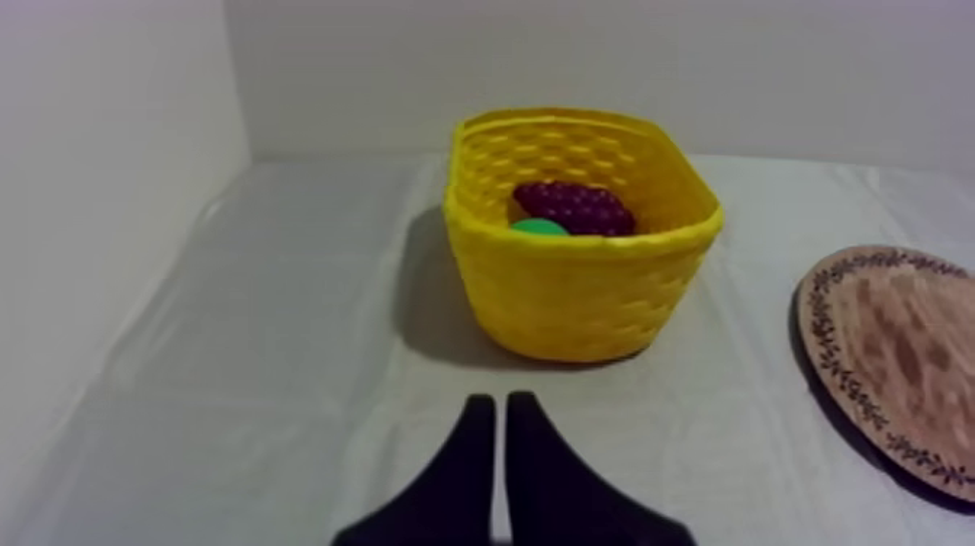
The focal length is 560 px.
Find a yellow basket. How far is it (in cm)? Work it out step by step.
Position in the image: (573, 296)
Opposite edges: (450, 235), (714, 235)
Apparent span = 714 - 450 = 264 px
True span ≈ 16.8 cm
Depth = focal length * true span / apparent span = 560 * 16.8 / 264 = 35.6 cm
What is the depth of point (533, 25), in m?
0.602
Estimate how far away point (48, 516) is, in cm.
28.1
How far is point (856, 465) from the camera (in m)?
0.286
